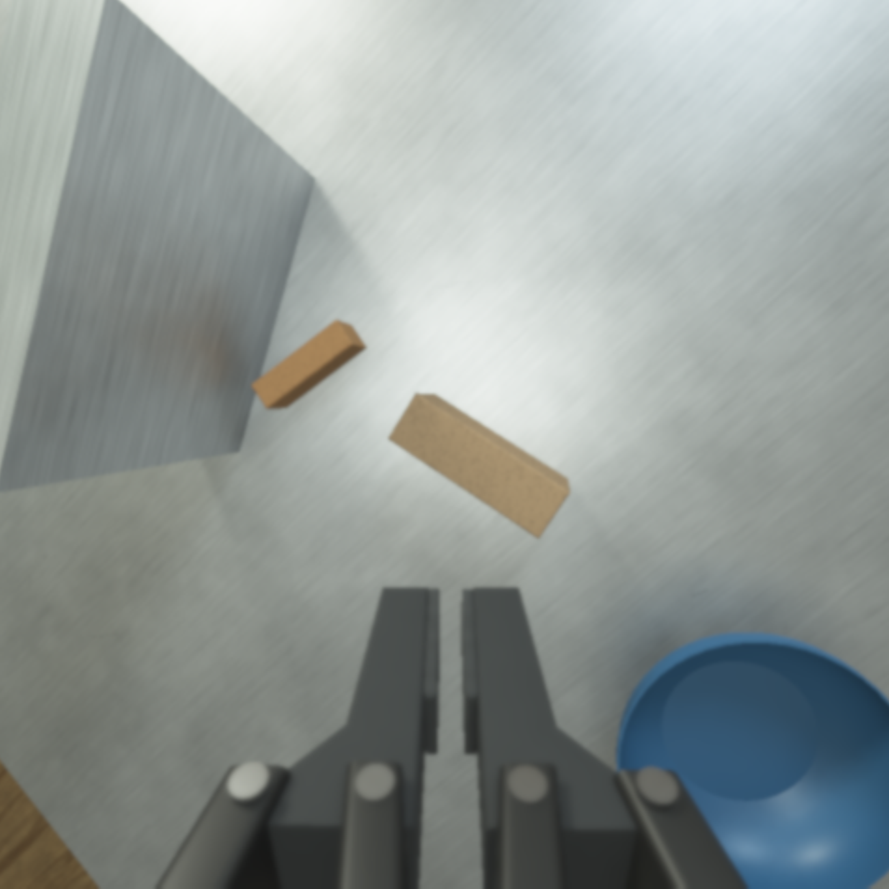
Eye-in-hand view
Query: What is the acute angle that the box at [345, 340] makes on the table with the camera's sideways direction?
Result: roughly 34°
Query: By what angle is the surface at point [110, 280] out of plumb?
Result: roughly 0°
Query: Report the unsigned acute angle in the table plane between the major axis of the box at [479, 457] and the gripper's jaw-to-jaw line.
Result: roughly 32°
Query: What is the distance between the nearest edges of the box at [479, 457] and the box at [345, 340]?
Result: roughly 45 mm
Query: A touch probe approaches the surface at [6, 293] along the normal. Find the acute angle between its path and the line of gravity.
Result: roughly 0°
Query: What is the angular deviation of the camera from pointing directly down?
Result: roughly 12°
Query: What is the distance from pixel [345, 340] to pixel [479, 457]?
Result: roughly 93 mm
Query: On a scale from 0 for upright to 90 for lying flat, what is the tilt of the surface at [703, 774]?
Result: roughly 90°
